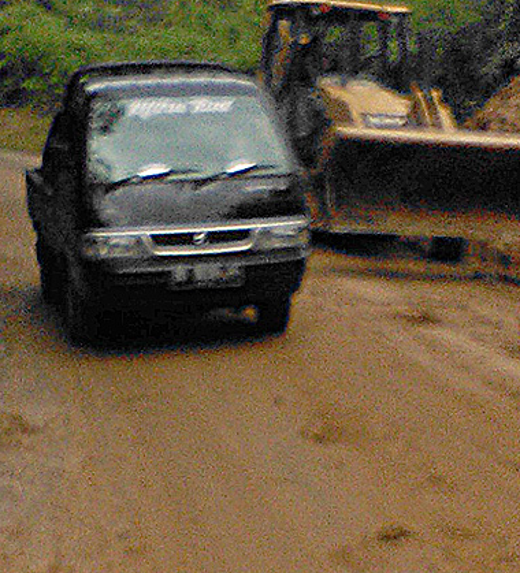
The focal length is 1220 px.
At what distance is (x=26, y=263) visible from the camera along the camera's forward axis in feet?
43.7

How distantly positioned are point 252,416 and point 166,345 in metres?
2.01

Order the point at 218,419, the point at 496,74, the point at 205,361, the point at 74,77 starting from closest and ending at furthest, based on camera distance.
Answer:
the point at 218,419, the point at 205,361, the point at 74,77, the point at 496,74

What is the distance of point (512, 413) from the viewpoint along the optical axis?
7.07m

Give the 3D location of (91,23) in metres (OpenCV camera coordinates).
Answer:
(-4.33, -6.73, 31.04)

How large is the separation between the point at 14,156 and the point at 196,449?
68.5 feet

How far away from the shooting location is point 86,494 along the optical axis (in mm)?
5965

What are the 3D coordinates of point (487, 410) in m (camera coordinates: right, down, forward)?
(1.31, 0.71, 7.12)

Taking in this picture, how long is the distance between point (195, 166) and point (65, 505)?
3.61 metres

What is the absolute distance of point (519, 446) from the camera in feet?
21.2

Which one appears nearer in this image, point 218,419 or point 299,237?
point 218,419

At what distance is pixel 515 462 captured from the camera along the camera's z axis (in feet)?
20.4

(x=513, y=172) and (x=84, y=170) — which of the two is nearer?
(x=84, y=170)

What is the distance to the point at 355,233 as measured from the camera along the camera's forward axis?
1163 centimetres

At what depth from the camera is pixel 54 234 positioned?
9776mm

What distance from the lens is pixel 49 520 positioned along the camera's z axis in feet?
18.4

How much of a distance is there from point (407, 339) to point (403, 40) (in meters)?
5.73

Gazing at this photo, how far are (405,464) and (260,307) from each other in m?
3.05

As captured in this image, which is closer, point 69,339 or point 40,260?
point 69,339

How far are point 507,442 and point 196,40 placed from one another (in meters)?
19.9

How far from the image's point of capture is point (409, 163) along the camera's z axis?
11772 mm

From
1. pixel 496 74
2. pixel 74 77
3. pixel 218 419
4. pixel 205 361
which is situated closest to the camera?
pixel 218 419

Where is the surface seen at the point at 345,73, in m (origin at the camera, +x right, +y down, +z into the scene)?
(0.96, -2.41, 13.83)
